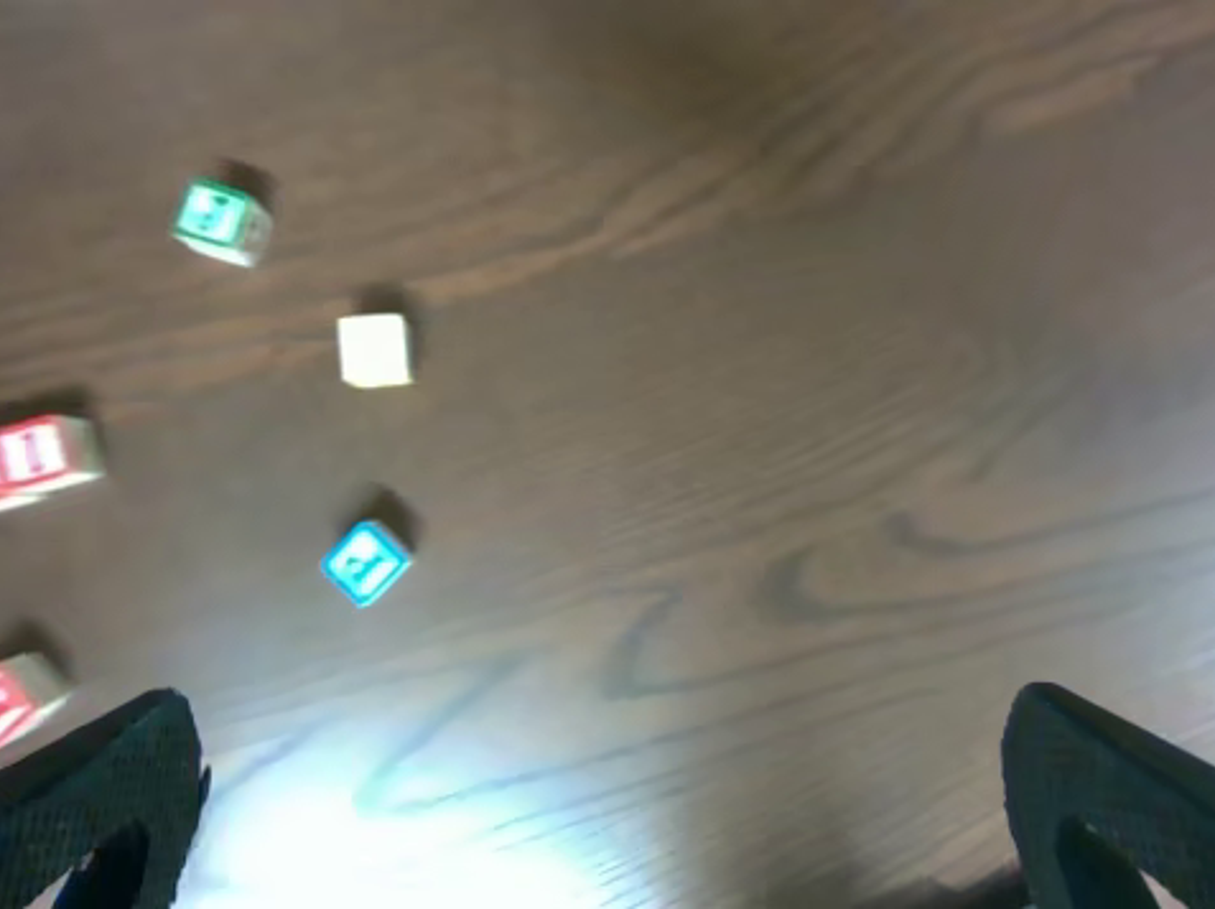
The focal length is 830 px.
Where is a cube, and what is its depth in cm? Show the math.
Position in the image: (225, 222)
Edge pixels: (213, 255), (235, 190)
Apparent size = √((235 − 213)² + (255 − 190)²) = 69 px
Physical size ≈ 3.4 cm
Depth = focal length × physical size / apparent size = 830 × 3.4 / 69 = 40.9 cm
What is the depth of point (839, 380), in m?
0.452
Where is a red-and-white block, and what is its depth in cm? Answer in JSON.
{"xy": [16, 691], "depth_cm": 37.8}
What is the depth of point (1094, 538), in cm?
45.8
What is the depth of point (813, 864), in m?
0.433
